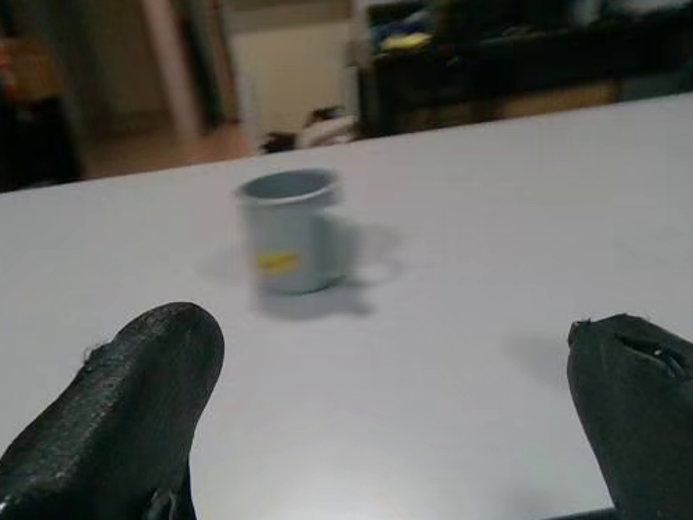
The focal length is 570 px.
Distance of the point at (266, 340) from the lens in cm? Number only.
39
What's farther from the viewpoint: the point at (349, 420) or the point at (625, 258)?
point at (625, 258)
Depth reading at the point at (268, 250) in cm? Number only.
42
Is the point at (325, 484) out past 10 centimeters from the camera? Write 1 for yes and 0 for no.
1
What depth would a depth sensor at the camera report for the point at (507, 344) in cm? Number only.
35
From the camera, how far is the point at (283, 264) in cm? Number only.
42
